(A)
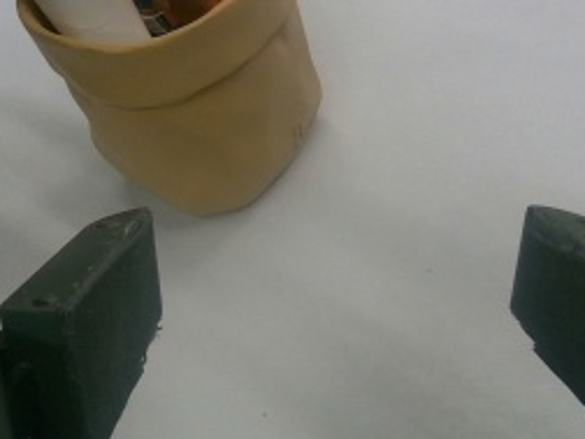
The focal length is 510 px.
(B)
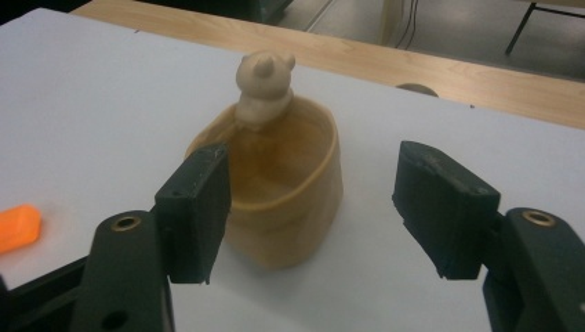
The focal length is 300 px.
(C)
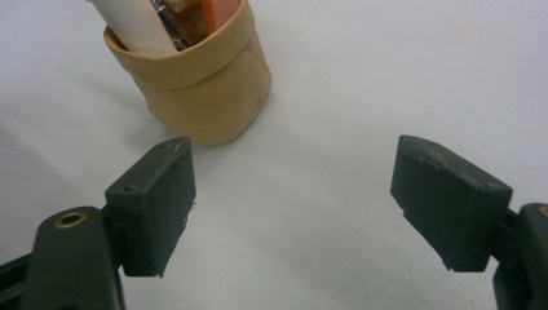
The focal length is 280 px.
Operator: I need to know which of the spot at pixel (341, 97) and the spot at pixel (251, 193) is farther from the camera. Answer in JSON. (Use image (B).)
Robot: {"value": "spot at pixel (341, 97)"}
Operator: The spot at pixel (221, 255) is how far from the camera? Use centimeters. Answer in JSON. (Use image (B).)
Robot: {"value_cm": 19.1}
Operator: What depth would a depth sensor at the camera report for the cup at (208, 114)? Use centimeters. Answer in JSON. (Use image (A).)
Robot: {"value_cm": 14.8}
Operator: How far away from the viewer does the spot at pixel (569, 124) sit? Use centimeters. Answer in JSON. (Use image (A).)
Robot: {"value_cm": 19.5}
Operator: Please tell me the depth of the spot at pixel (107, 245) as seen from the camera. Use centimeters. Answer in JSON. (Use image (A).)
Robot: {"value_cm": 8.5}
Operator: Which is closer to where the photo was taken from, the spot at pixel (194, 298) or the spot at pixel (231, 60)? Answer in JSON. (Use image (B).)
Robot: {"value": "spot at pixel (194, 298)"}
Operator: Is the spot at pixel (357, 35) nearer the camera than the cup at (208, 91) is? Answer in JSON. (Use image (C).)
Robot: {"value": false}
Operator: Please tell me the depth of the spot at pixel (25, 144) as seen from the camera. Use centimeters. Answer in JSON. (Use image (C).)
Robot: {"value_cm": 20.9}
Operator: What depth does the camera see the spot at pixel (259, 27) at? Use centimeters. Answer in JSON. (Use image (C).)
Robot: {"value_cm": 26.1}
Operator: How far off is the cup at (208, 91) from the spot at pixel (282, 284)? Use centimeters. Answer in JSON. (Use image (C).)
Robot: {"value_cm": 10.7}
